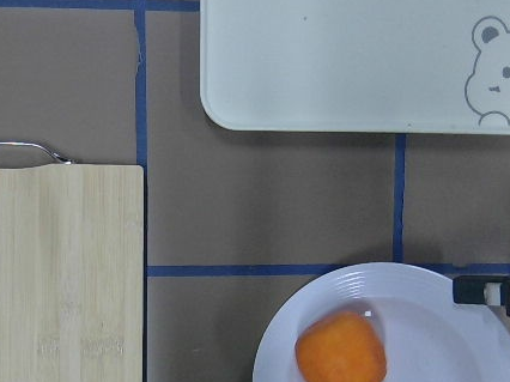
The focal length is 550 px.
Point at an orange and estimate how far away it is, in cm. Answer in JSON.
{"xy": [340, 351], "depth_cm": 48.2}
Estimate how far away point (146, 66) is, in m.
0.499
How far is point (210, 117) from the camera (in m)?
0.505
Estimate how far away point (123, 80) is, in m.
0.499
